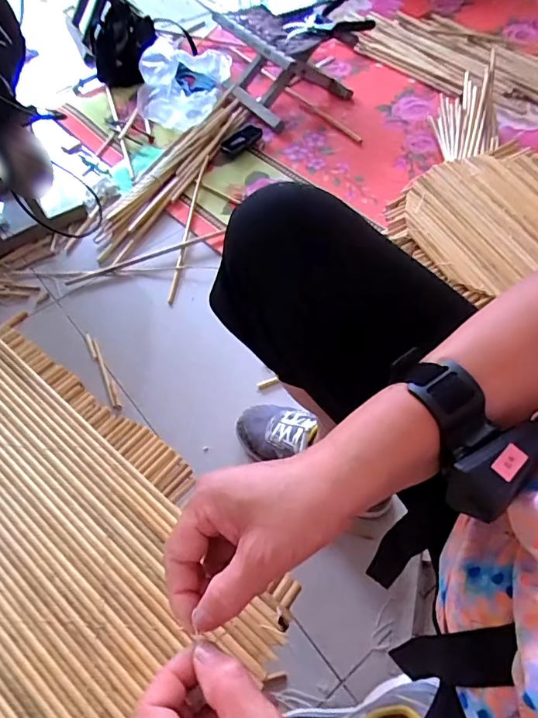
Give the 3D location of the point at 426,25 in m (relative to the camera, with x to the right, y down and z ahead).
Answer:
(0.425, -0.899, 1.306)

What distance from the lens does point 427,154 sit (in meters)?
1.090

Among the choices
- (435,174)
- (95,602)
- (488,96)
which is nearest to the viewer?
(95,602)

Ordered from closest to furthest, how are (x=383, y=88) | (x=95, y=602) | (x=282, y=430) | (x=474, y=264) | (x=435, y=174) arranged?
(x=95, y=602) < (x=282, y=430) < (x=474, y=264) < (x=435, y=174) < (x=383, y=88)

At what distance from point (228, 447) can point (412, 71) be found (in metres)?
1.082

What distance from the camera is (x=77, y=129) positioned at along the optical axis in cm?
117.9

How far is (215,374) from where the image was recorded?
854mm

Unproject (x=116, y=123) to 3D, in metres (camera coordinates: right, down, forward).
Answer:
(-0.370, -0.571, 1.176)

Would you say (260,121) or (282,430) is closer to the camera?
(282,430)

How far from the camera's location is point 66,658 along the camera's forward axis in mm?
413

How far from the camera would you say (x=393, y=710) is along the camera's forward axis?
0.511 metres

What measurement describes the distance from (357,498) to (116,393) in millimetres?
646

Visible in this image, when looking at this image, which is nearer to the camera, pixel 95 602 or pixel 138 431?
pixel 95 602

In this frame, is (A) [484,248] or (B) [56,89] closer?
(A) [484,248]

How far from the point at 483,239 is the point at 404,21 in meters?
0.858

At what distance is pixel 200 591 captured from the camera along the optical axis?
27.6cm

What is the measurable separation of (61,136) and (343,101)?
69.5cm

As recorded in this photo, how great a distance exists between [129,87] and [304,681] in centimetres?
127.5

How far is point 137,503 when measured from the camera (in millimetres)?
482

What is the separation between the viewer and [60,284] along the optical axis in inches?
37.31

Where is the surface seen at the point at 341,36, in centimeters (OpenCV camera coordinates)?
(15.9, -70.8, 106.5)

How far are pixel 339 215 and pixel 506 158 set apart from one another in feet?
2.411

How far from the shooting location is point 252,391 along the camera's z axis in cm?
82.8
